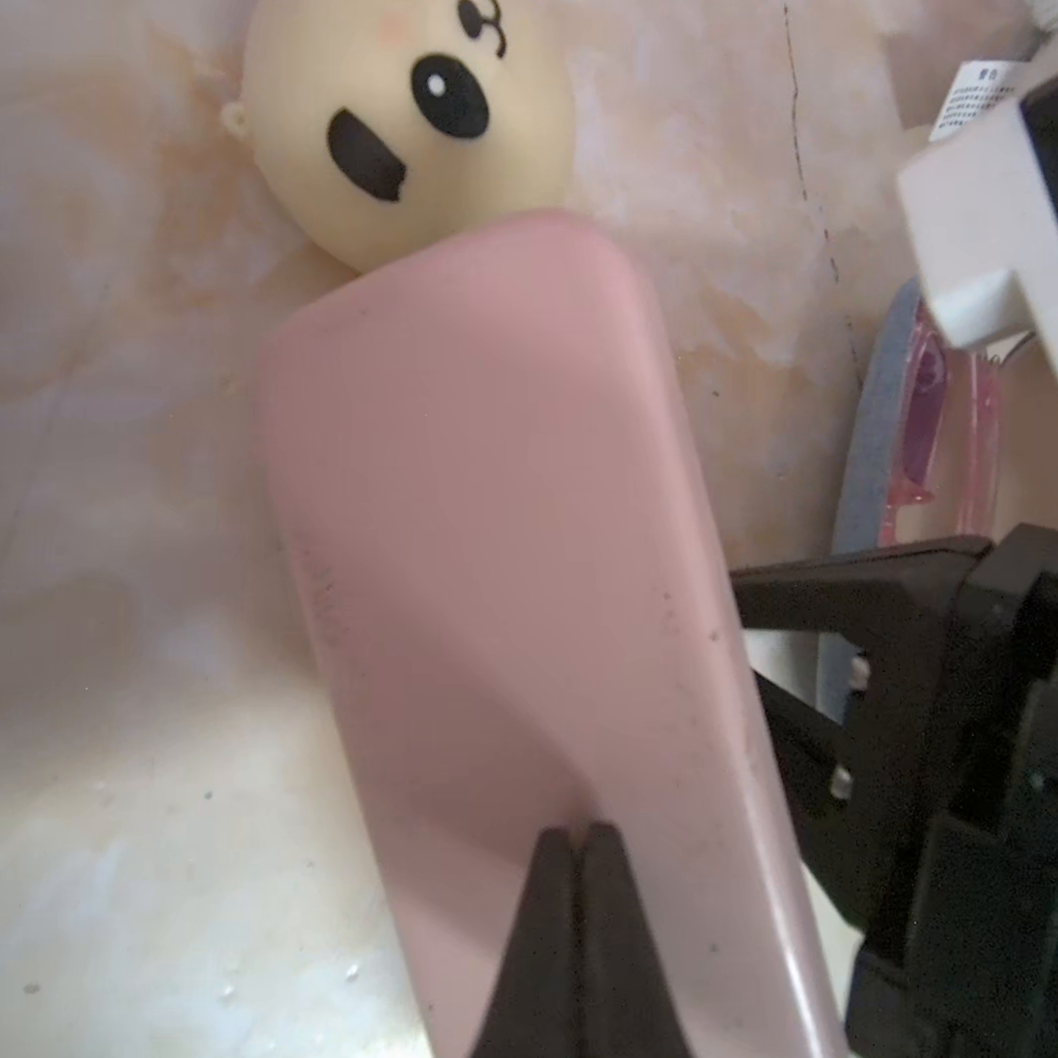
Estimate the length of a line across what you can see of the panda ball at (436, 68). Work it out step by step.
Physical size: about 6.4 cm
Endpoints: (240, 137), (547, 30)
Size in pixels = sqrt((547 - 240)^2 + (137 - 30)^2) = 325 px
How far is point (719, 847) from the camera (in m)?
0.086
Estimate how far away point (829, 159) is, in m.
0.234
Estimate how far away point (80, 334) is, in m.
0.127
